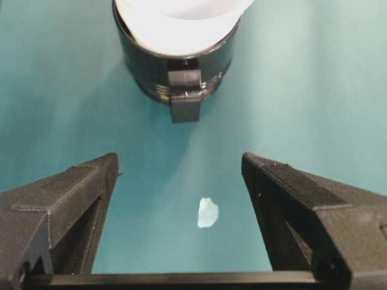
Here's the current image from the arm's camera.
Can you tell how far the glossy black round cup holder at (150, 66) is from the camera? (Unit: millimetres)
Approx. 192 mm.

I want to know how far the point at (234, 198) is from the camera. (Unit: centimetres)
Approx. 23.5 cm.

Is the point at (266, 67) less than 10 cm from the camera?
No.

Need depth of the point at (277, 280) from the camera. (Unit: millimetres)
Approx. 76 mm.

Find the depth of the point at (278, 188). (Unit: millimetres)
Approx. 111 mm.

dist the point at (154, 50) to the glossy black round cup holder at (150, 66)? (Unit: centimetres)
Approx. 1.5 cm.

